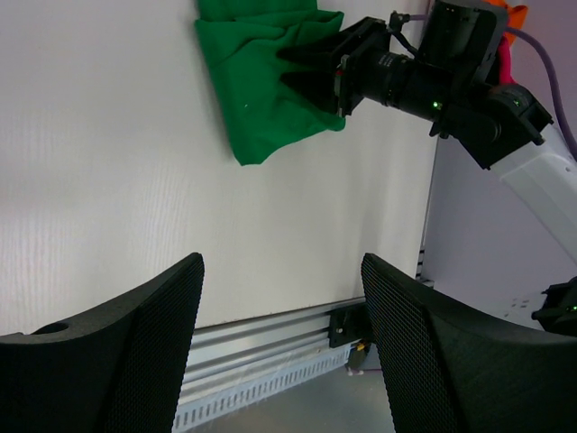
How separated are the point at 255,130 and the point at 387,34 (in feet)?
0.648

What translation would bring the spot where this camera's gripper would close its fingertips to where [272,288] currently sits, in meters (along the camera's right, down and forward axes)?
(-0.021, 0.084, 0.371)

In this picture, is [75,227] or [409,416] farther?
[75,227]

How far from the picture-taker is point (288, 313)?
1.805 feet

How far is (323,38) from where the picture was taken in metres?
0.423

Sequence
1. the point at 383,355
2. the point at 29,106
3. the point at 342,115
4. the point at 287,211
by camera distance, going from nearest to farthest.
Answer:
the point at 383,355 → the point at 29,106 → the point at 342,115 → the point at 287,211

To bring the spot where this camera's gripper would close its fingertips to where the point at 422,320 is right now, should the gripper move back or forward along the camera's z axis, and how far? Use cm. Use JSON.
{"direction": "back", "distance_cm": 6.3}

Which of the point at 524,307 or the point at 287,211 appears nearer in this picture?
the point at 287,211

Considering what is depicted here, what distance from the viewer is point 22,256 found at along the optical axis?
1.002ft

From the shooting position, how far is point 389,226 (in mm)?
724

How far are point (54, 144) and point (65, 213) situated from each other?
6.2 centimetres

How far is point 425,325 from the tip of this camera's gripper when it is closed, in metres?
0.074

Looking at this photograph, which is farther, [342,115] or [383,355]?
[342,115]

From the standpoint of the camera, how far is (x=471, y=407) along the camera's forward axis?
0.218 ft

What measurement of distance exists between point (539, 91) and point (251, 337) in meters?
0.785

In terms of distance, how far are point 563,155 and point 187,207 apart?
0.391m

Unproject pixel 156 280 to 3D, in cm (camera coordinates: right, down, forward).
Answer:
(-4.2, 1.9, 11.1)

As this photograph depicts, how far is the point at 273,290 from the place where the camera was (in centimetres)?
52.1

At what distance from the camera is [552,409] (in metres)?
0.049

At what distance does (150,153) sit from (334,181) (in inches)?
12.05

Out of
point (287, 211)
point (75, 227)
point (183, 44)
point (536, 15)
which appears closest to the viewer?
point (75, 227)

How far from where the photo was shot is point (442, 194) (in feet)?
2.953

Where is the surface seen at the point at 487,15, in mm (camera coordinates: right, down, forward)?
(184, -188, 325)

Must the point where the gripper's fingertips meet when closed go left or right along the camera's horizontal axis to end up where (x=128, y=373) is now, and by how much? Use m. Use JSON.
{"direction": "left", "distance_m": 0.032}

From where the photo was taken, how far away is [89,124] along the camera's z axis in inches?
12.86

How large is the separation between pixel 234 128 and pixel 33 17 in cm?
20.1

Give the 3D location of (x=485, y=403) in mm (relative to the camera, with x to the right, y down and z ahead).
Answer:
(35, 33, 62)
